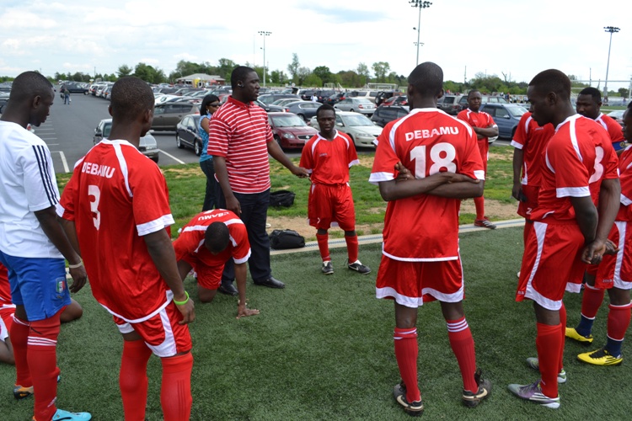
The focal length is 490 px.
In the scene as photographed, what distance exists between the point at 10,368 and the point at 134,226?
229 cm

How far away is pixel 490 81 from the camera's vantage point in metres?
67.9

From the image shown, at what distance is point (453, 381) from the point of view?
3.51 meters

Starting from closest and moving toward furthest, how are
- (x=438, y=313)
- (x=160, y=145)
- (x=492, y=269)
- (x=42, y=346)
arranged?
(x=42, y=346)
(x=438, y=313)
(x=492, y=269)
(x=160, y=145)

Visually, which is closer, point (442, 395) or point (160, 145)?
point (442, 395)

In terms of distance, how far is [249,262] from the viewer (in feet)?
17.6

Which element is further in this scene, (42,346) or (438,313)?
(438,313)

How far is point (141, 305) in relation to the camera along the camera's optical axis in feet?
7.88

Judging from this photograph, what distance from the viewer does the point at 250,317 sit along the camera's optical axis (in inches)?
182

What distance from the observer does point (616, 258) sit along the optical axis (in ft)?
11.8

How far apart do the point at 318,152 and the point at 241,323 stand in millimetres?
2209

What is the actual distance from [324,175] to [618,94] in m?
77.5

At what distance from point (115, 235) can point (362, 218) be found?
234 inches

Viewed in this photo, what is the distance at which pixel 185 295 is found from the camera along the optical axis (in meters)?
2.51

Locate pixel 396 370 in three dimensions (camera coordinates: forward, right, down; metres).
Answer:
(3.68, 0.61, 1.22)

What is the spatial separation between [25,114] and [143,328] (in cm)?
155

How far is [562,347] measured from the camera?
129 inches

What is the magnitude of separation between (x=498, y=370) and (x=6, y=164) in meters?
3.59

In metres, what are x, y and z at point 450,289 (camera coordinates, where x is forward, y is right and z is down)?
(3.01, 0.83, 0.49)

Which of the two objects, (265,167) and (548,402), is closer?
(548,402)

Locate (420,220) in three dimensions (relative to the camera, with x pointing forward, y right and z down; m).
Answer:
(2.94, 0.63, 0.06)

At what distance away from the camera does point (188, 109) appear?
25141mm

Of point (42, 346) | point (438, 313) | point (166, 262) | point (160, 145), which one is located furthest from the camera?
point (160, 145)
